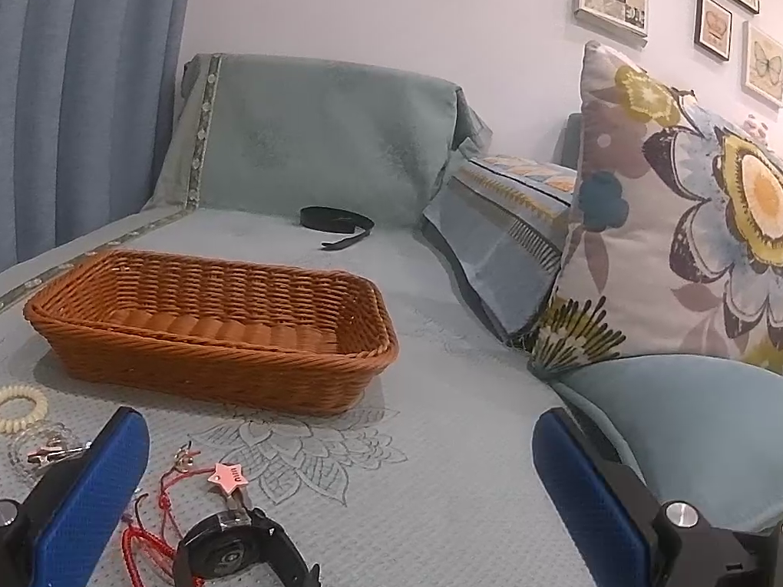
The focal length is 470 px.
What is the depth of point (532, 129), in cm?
137.1
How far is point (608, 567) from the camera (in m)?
0.07
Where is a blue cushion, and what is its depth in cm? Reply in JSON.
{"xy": [724, 436], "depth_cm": 26.1}
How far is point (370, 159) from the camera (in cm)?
122.0
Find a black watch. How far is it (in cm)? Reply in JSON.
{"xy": [225, 544], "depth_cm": 18.8}
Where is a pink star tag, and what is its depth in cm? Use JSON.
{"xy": [225, 475], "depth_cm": 25.7}
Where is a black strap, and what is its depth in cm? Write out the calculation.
Position in the image: (323, 218)
Edge pixels: (303, 226), (370, 232)
Span in pixels = √((370 − 303)² + (232 − 226)²) = 67 px
Real span ≈ 15.9 cm
Distance from the camera = focal length × real span / span in pixels = 470 × 15.9 / 67 = 111.5 cm
